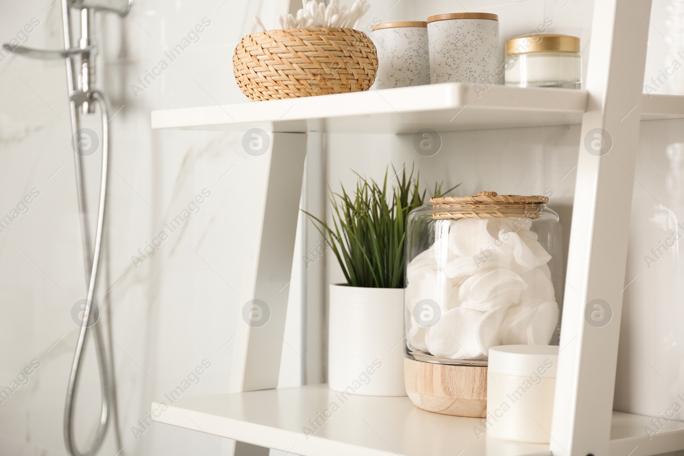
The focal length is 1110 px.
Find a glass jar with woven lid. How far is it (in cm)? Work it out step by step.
Pixel: (482, 276)
Endpoints: (423, 360), (538, 197)
Apparent span = sqrt((538 - 423)^2 + (360 - 197)^2) = 199 px
Real span: about 19.5 cm
Depth = focal length * real span / apparent span = 1110 * 19.5 / 199 = 108.8 cm
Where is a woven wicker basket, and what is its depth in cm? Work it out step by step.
Pixel: (304, 63)
Endpoints: (234, 67), (376, 59)
Apparent span = sqrt((376 - 234)^2 + (67 - 59)^2) = 142 px
Real span: about 13.9 cm
Depth = focal length * real span / apparent span = 1110 * 13.9 / 142 = 108.7 cm
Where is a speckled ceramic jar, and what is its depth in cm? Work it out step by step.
Pixel: (463, 47)
Endpoints: (433, 83), (489, 13)
Apparent span = sqrt((489 - 433)^2 + (83 - 13)^2) = 90 px
Real span: about 9.0 cm
Depth = focal length * real span / apparent span = 1110 * 9.0 / 90 = 111.0 cm
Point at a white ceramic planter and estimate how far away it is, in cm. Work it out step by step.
Pixel: (366, 341)
Endpoints: (363, 288), (370, 394)
Apparent span = sqrt((370 - 363)^2 + (394 - 288)^2) = 106 px
Real span: about 11.7 cm
Depth = focal length * real span / apparent span = 1110 * 11.7 / 106 = 122.5 cm
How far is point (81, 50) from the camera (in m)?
1.434
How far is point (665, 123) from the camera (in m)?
1.088
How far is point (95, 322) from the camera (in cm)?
144.7
